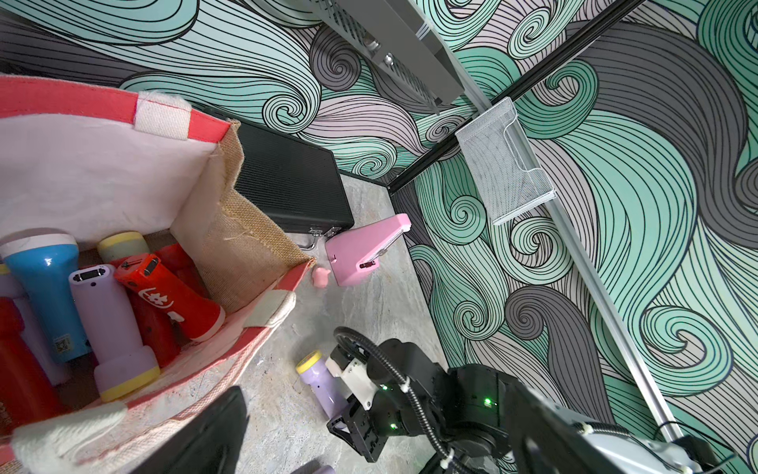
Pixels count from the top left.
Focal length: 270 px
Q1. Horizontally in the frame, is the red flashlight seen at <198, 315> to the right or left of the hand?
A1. left

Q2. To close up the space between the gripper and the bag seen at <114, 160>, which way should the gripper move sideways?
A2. left

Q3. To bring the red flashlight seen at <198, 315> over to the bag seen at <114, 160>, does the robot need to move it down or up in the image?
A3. up

